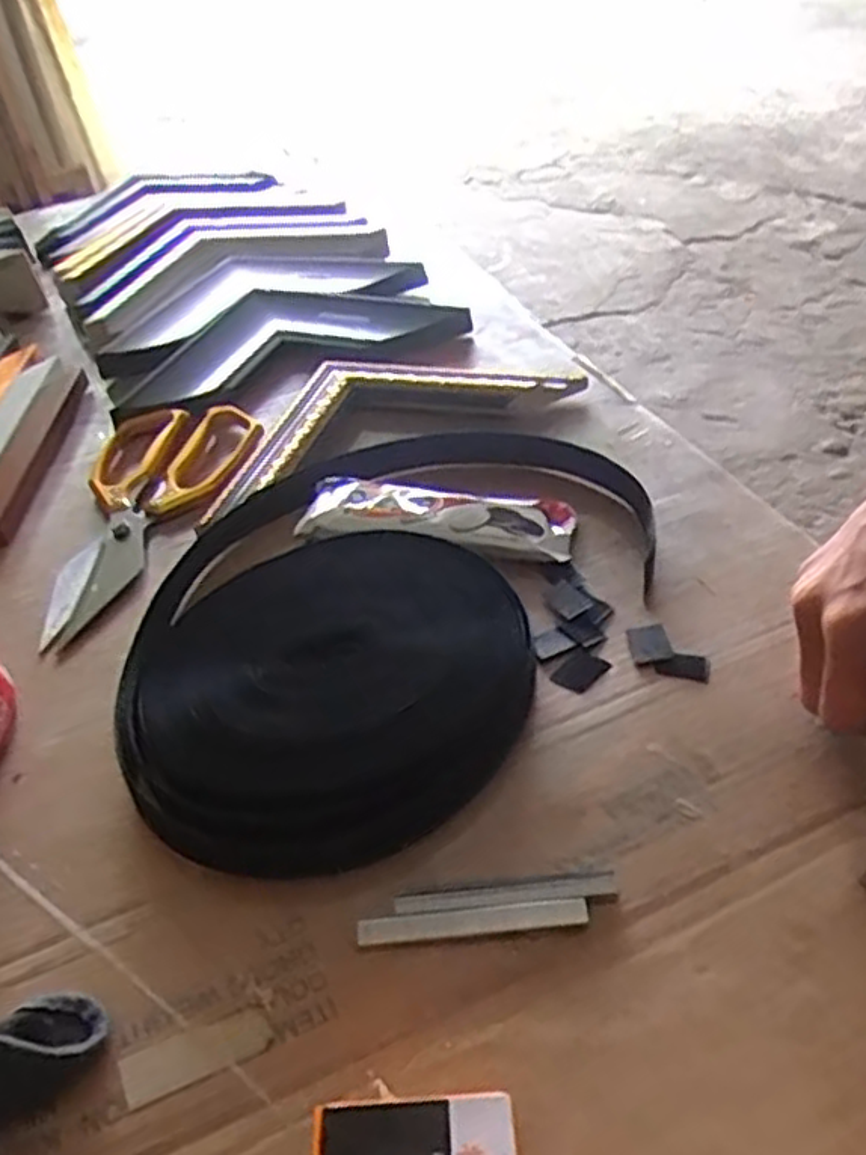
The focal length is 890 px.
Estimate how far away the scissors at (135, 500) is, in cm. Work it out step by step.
Edges: (255, 419), (38, 654)
Physical span across the line of sight ~ 20.5 cm
Span in the image = sqrt((255 - 38)**2 + (654 - 419)**2) = 320 px
Depth = focal length * physical span / span in the image = 890 * 20.5 / 320 = 57.0 cm
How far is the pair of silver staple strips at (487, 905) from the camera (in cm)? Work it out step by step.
Edges: (357, 923), (617, 895)
Physical span across the line of sight ~ 10.3 cm
Span in the image = sqrt((617 - 357)**2 + (923 - 895)**2) = 262 px
Depth = focal length * physical span / span in the image = 890 * 10.3 / 262 = 35.0 cm
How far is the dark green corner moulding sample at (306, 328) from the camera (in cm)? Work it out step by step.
Edges: (116, 405), (470, 312)
Physical span across the line of sight ~ 29.3 cm
Span in the image = sqrt((470 - 116)**2 + (405 - 312)**2) = 366 px
Depth = focal length * physical span / span in the image = 890 * 29.3 / 366 = 71.2 cm
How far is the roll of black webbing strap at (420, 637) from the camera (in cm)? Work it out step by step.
Edges: (554, 438), (187, 860)
Physical span across the line of sight ~ 30.2 cm
Span in the image = sqrt((554 - 187)**2 + (860 - 438)**2) = 559 px
Depth = focal length * physical span / span in the image = 890 * 30.2 / 559 = 48.1 cm
